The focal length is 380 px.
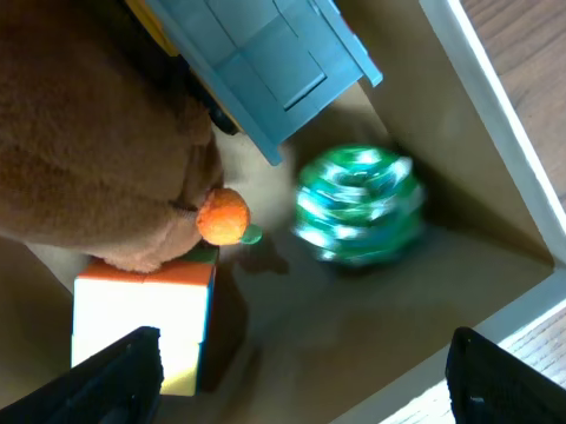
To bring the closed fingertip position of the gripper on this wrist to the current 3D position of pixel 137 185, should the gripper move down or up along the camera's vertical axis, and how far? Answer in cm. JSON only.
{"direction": "up", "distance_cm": 4.2}

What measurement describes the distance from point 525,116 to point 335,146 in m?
0.104

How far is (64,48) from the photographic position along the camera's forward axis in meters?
0.113

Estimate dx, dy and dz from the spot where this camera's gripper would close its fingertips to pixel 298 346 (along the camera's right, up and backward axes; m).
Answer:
(0.004, -0.027, -0.077)

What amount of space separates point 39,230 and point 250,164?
0.097m

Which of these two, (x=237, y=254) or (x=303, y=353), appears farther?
(x=237, y=254)

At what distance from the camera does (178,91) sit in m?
0.142

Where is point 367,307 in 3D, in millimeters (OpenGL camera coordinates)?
(36, -41, -163)

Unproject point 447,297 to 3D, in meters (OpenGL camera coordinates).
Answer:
(0.059, -0.031, -0.135)

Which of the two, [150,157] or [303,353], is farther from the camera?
[303,353]

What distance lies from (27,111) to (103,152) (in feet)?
0.067

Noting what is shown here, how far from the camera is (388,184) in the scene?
0.177 metres

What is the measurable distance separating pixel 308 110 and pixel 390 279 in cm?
8.9

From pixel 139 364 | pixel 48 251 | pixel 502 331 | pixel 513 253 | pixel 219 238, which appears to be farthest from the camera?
pixel 48 251

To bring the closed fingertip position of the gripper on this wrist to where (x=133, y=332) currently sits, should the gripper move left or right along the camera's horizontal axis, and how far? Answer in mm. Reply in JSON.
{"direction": "left", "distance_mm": 38}

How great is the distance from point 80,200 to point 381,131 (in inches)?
5.45

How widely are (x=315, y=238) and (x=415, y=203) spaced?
0.051 meters

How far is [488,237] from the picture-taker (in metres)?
0.150

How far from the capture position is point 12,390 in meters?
0.145

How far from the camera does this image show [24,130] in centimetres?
10.1

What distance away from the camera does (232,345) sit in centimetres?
21.2

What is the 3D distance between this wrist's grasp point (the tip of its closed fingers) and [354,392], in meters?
0.044

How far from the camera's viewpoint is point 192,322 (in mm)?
152

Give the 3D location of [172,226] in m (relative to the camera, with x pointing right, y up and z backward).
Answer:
(-0.039, -0.005, -0.138)

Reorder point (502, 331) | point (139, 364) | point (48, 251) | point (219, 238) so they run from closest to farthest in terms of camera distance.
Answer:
1. point (139, 364)
2. point (502, 331)
3. point (219, 238)
4. point (48, 251)

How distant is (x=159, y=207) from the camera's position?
131 millimetres

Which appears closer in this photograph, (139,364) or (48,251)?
(139,364)
